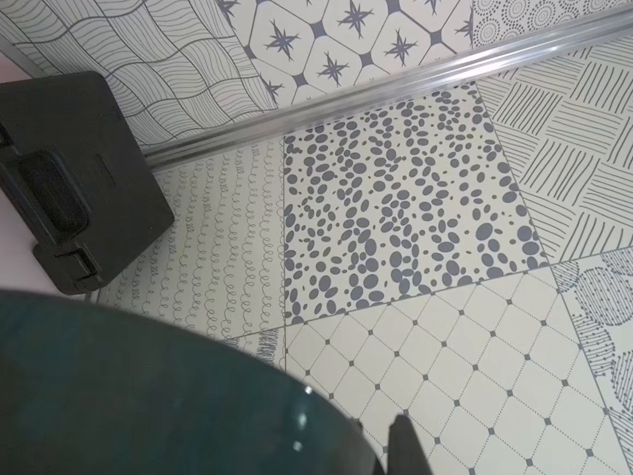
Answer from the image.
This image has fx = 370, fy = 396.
How far into the scene is the point at [375, 30], counting from the camera?
[1] 33.0 centimetres [2] 53.3 centimetres
Answer: 2
camera to the point at [275, 0] distance pls
[1] 49.7 centimetres [2] 73.6 centimetres
Answer: 1
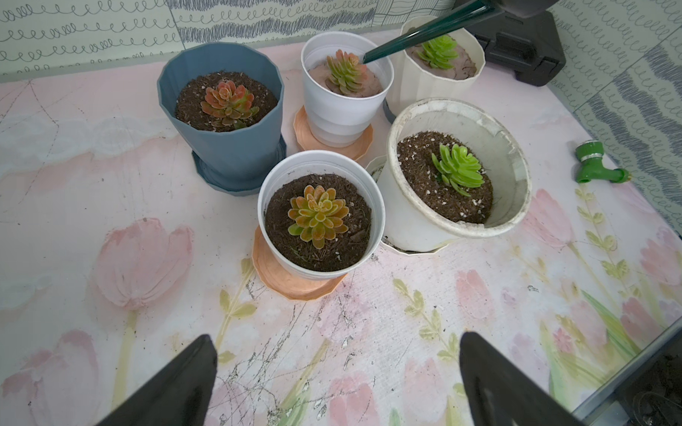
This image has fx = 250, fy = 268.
How far into the scene is the point at [256, 136], counting from the camera?
[1] 28.3 centimetres [2] 14.6 centimetres
Answer: 1
camera to the point at [505, 411] distance pls
[1] 3.6 centimetres [2] 7.7 centimetres
Answer: 2
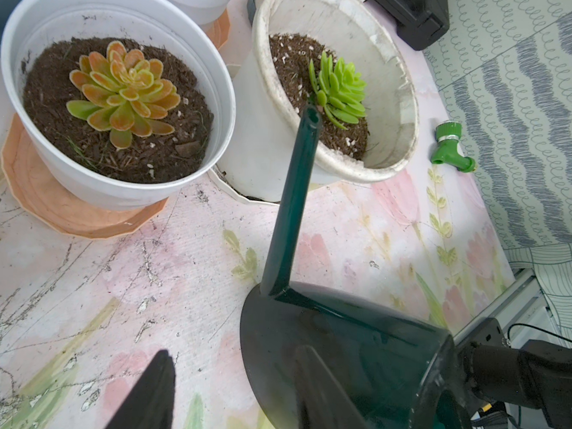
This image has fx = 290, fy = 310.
How far into the scene is the point at [309, 386], counting from the camera?
[1] 17.6 centimetres [2] 8.5 centimetres [3] 36.5 centimetres [4] 4.1 centimetres
Answer: 2
camera to the point at [183, 279] distance pls
[1] 45.9 centimetres [2] 26.2 centimetres
Answer: 2
